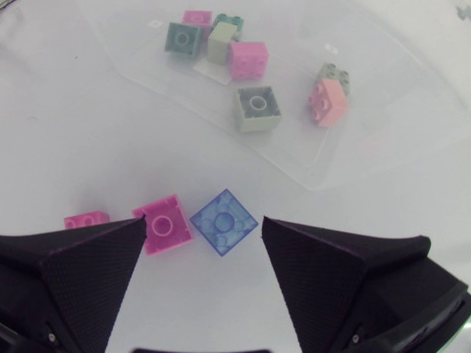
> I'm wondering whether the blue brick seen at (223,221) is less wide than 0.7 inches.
No.
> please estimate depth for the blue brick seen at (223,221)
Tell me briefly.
5.4 inches or so.
